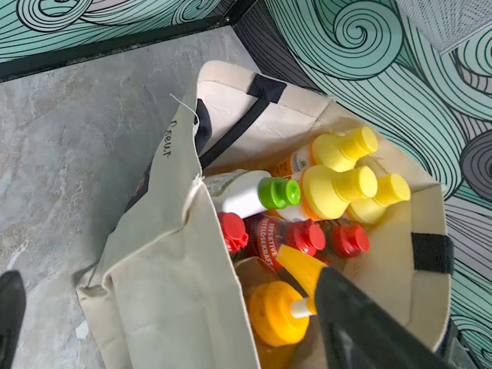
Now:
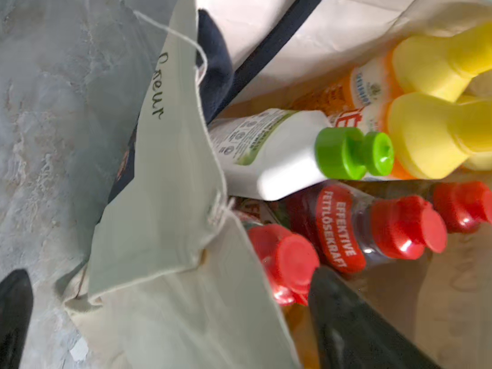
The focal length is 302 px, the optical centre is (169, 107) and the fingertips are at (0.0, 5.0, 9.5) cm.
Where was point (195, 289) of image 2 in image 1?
[181, 237]
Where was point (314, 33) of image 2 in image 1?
[267, 124]
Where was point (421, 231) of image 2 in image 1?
[310, 238]
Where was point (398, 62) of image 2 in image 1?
[315, 148]
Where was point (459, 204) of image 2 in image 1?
[344, 237]
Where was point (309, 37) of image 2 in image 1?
[264, 126]
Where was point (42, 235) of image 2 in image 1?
[69, 237]
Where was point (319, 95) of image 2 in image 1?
[273, 168]
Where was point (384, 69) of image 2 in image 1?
[308, 152]
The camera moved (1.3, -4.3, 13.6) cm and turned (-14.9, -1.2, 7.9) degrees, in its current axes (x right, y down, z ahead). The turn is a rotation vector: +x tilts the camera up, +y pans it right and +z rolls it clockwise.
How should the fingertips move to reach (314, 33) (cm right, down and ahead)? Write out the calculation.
Same point in image 1: (267, 124)
Lens distortion: small
Without the rotation = (267, 124) rotated by (14.9, 1.2, -7.9) degrees = (273, 30)
Shift in x = 273 − 314 = -41 px
Pixels from centre = 273 − 169 = 104 px
Depth = (focal length × move right − pixels from centre × move ahead) / shift = (302 × 1.3 − 104 × 13.6) / (-41) = (392.6 − 1414.4) / (-41) = -1021.8 / (-41) = 24.9 cm
Right of the camera ≈ 12.0 cm
Down from the camera ≈ -5.7 cm
From the fingertips = (right, down, depth) − fingertips = (12.0, -5.7, 24.9) − (0.0, 5.0, 9.5) = (12.0, -10.7, 15.4) cm
Between the fingers? no
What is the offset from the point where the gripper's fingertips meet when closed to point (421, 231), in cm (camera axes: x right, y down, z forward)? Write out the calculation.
Same point in image 1: (310, 238)
Lens distortion: small
Without the rotation = (310, 238) rotated by (14.9, 1.2, -7.9) degrees = (319, 134)
Shift in x = 319 − 421 = -102 px
Pixels from centre = 319 − 169 = 150 px
Depth = (focal length × move right − pixels from centre × move ahead) / shift = (302 × 1.3 − 150 × 13.6) / (-102) = (392.6 − 2040) / (-102) = -1647.4 / (-102) = 16.2 cm
Right of the camera ≈ 13.6 cm
Down from the camera ≈ 6.2 cm
From the fingertips = (right, down, depth) − fingertips = (13.6, 6.2, 16.2) − (0.0, 5.0, 9.5) = (13.6, 1.2, 6.7) cm
Between the fingers? no
